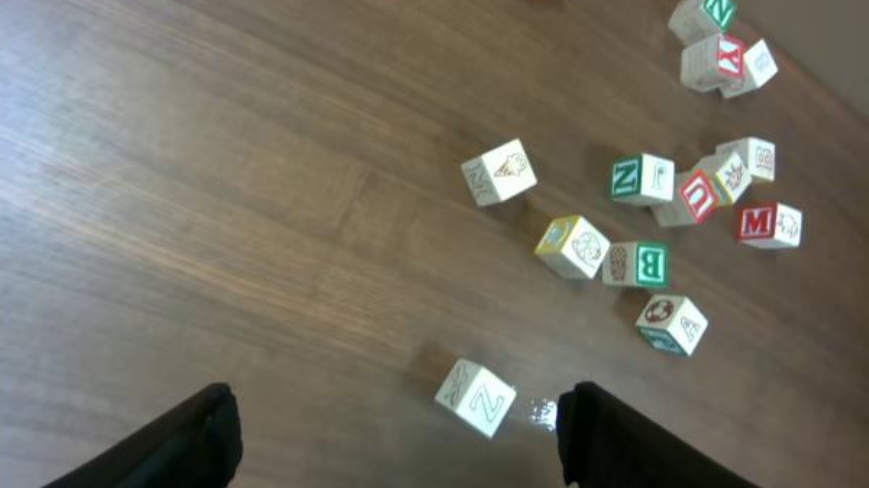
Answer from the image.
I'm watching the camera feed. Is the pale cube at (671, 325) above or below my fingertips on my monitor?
In the photo, the pale cube at (671, 325) is above the fingertips.

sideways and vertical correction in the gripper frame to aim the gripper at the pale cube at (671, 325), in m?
To center the pale cube at (671, 325) on the tool axis, the gripper moves 0.182 m right and 0.121 m down.

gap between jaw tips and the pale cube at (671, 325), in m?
The pale cube at (671, 325) is located 0.291 m from the end effector's fingertips.

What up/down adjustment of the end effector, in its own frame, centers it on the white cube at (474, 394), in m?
The up/down offset of the white cube at (474, 394) from the tool axis, in the gripper's own frame, is 0.122 m down.

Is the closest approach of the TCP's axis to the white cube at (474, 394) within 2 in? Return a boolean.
False

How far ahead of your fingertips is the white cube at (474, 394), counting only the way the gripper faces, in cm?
Projected onto the approach axis, the distance from the fingertips to the white cube at (474, 394) comes to 13.0 cm.

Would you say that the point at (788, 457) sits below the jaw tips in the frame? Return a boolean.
True.

